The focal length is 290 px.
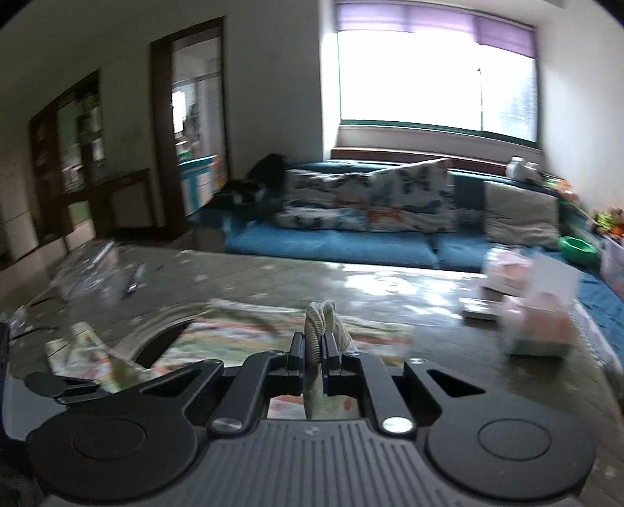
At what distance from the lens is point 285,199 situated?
1.969m

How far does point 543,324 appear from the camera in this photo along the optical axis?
0.308 metres

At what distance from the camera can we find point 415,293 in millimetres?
510

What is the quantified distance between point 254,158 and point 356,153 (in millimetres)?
812

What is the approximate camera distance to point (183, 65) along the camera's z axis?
3087 mm

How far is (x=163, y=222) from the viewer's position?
2657 millimetres

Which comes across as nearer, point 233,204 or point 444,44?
point 233,204

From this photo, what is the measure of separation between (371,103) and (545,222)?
1.874 m

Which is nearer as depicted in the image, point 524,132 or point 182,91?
point 524,132

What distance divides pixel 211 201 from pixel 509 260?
5.058 feet

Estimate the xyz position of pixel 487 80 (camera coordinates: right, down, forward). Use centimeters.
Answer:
(170.3, -184.3, 195.8)

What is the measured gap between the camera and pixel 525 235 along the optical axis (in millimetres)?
1474

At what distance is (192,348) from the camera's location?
394 millimetres

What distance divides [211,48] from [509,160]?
3.897 m

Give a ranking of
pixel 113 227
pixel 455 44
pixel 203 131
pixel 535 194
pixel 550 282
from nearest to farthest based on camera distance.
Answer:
pixel 550 282 < pixel 535 194 < pixel 455 44 < pixel 113 227 < pixel 203 131

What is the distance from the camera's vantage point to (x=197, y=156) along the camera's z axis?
3.795 meters

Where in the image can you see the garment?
(320, 316)

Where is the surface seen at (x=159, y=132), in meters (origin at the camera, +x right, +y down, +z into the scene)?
(-1.442, -1.314, 2.261)
